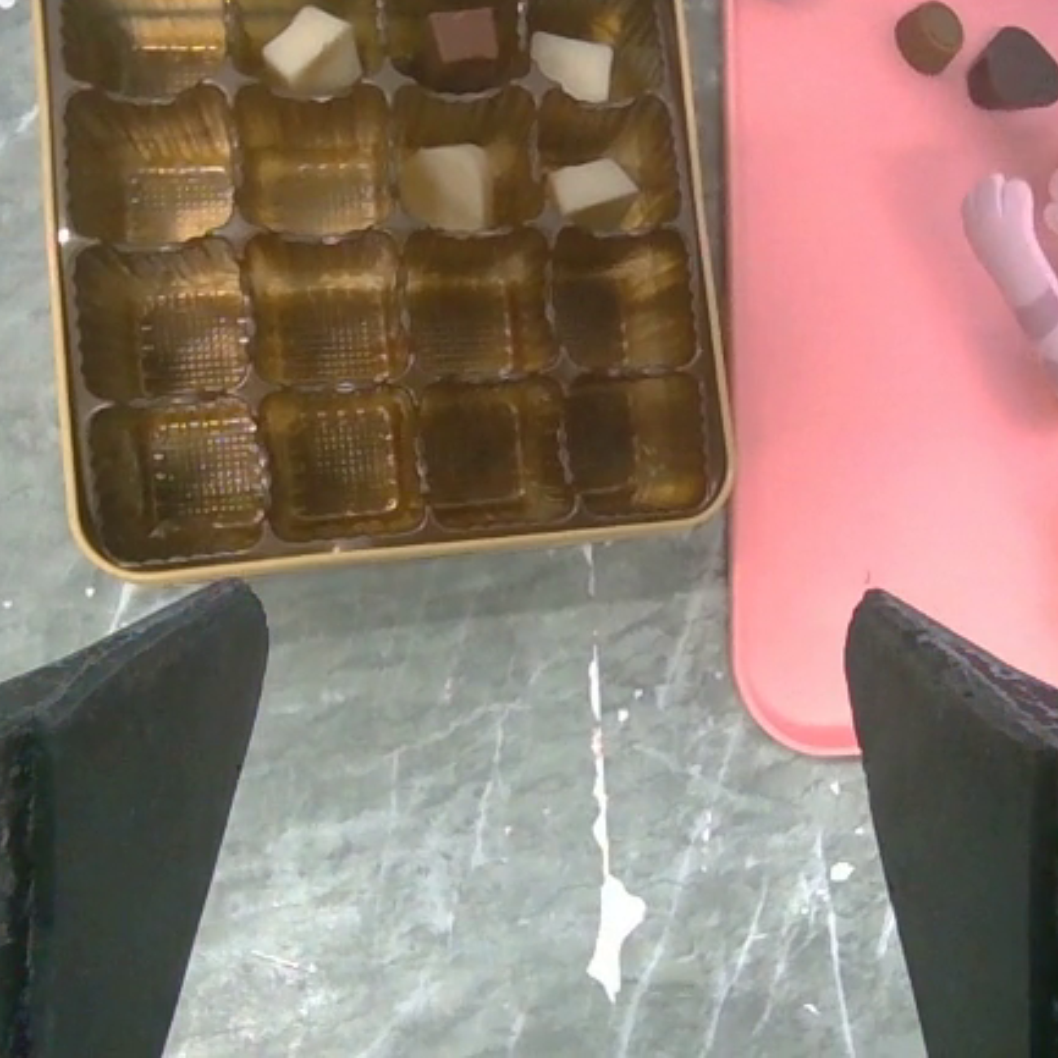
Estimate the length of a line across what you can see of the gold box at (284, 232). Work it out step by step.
Real size ~ 18.2 cm
Edges: (52, 253), (702, 195)
Apparent size = sqrt((702 - 52)**2 + (253 - 195)**2) = 653 px
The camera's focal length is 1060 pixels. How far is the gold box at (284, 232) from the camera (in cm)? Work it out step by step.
Depth = focal length * real size / apparent size = 1060 * 18.2 / 653 = 29.5 cm
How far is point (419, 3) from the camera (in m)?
0.316
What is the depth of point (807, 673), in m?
0.368
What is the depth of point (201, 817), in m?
0.125
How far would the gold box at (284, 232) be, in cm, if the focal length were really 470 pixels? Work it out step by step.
Depth = focal length * real size / apparent size = 470 * 18.2 / 653 = 13.1 cm
